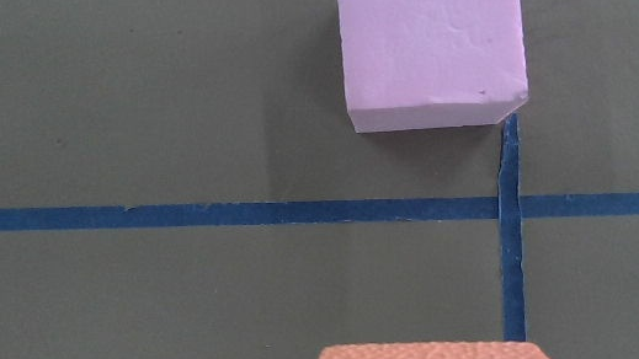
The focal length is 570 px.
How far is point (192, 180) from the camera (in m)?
0.251
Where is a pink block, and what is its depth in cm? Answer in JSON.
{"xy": [431, 25], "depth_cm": 19.6}
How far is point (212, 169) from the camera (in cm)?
25.2
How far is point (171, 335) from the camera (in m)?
0.248
